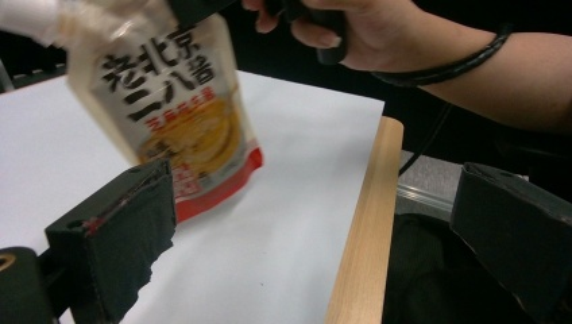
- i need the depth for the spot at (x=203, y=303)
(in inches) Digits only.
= 7.8
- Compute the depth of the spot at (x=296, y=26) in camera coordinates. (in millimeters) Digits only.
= 236
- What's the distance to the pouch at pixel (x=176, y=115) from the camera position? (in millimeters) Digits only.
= 179
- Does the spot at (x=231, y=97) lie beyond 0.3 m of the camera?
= No.
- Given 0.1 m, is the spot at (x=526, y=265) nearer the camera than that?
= Yes.
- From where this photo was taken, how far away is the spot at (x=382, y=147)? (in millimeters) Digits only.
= 419
